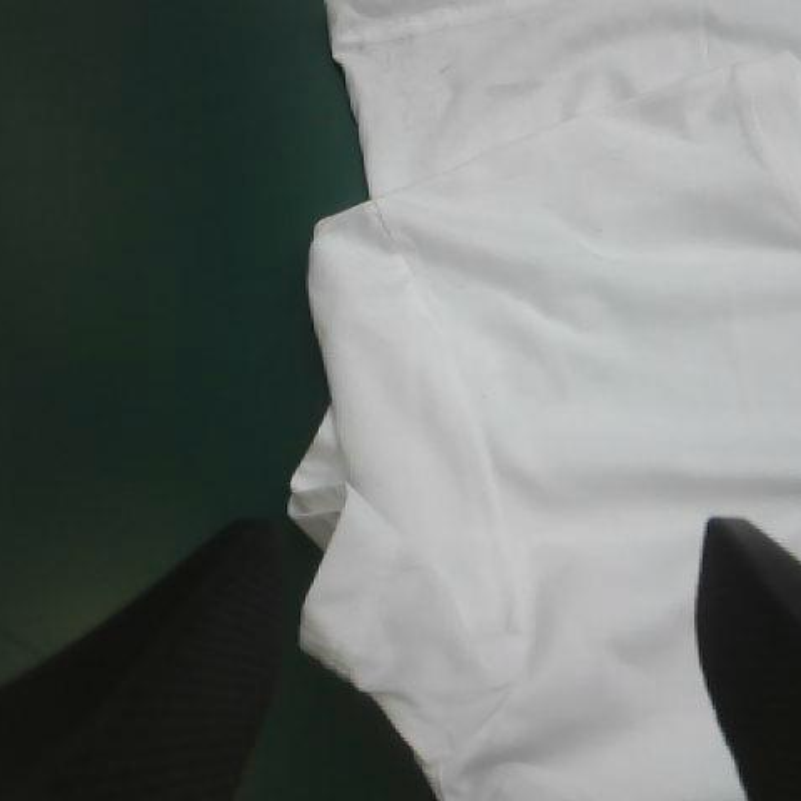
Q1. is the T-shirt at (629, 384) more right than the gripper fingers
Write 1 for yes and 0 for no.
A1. 1

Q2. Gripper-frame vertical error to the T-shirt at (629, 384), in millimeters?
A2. down by 53 mm

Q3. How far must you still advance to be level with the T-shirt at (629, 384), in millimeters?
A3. 200 mm

